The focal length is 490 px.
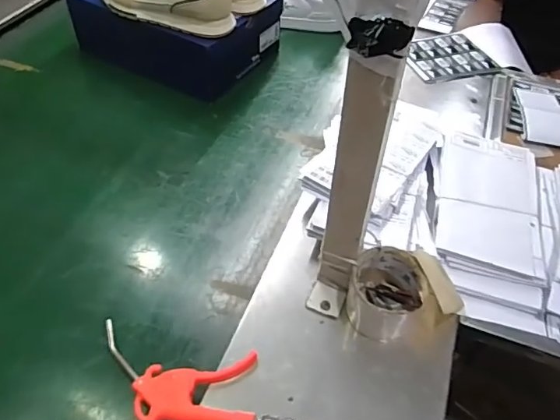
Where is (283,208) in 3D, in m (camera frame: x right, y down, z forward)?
(0.005, -0.004, 0.734)

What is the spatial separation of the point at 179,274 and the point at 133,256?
68 millimetres

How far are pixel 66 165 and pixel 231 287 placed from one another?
1.127 ft

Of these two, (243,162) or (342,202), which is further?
(243,162)

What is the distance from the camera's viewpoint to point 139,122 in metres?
0.87

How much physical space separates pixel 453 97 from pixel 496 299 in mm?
411

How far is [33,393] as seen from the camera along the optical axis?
0.56 meters

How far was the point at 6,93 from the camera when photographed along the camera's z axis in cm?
88.9

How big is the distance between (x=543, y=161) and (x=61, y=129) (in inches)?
31.45

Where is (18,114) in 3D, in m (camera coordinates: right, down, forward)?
(-0.460, -0.168, 0.860)

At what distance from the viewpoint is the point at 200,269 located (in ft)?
2.14

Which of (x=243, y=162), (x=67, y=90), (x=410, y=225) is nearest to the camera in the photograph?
(x=410, y=225)

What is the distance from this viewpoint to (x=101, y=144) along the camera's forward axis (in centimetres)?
82.4

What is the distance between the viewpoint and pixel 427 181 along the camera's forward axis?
27.65 inches

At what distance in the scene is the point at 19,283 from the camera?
633 millimetres

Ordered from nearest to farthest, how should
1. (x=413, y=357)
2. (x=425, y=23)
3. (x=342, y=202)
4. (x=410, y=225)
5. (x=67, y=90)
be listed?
(x=342, y=202) → (x=413, y=357) → (x=410, y=225) → (x=67, y=90) → (x=425, y=23)

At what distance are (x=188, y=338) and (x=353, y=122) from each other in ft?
1.08

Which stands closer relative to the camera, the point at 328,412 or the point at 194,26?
the point at 328,412

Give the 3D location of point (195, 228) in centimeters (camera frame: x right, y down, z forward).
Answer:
(-11.8, 2.4, 69.6)

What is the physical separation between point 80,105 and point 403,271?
0.65m

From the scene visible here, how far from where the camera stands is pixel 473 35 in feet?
3.27

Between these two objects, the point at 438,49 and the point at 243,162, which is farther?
the point at 438,49

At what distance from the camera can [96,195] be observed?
724mm
